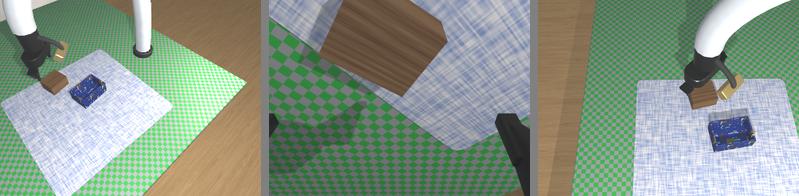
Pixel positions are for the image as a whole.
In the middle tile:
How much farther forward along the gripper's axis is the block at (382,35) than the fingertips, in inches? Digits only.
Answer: 2.6
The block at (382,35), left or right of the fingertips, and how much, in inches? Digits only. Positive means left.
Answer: 0.4
